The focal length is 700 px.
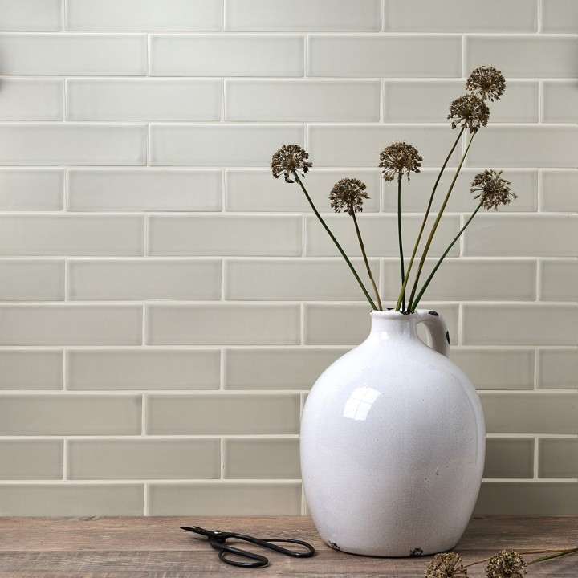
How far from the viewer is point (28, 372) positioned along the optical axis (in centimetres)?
126

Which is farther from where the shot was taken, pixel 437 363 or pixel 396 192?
pixel 396 192

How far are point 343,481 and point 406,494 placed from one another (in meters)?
0.09

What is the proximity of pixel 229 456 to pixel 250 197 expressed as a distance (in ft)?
1.53

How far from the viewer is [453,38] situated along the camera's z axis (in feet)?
4.12

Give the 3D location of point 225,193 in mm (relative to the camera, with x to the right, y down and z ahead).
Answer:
(-114, -172, 1259)

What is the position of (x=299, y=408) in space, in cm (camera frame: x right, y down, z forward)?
(2, 21, 126)

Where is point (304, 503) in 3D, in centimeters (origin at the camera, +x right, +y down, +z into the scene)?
(3, 39, 126)

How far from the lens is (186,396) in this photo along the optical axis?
1258 millimetres

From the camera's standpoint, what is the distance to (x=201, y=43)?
1254mm

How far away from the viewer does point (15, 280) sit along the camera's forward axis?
4.13ft

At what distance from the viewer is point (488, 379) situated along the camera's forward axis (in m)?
1.26

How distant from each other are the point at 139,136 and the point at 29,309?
37 centimetres

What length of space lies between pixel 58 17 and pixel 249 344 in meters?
0.68

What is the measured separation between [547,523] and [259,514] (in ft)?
1.64

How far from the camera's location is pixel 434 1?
1.25 meters

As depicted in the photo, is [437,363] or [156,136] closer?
[437,363]

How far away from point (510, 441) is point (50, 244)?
898mm

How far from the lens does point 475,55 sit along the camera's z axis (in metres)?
1.26

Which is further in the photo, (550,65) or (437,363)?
(550,65)

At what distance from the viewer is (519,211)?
4.15ft
